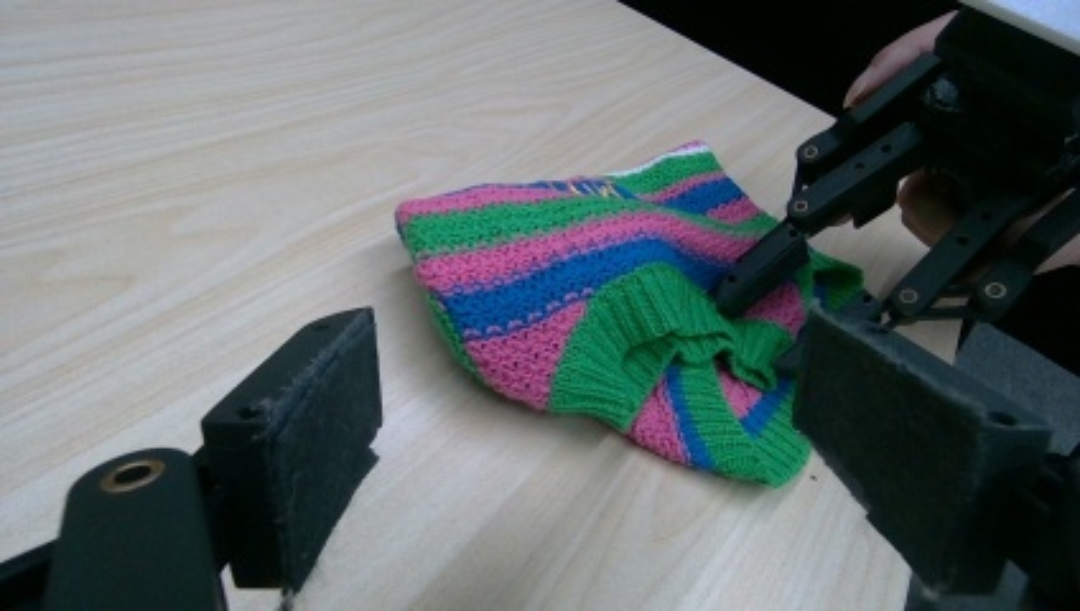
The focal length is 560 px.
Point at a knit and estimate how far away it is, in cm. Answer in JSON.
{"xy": [569, 268], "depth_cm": 18.3}
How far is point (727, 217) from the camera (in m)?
0.245
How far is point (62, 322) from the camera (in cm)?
15.5
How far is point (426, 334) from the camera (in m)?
0.185
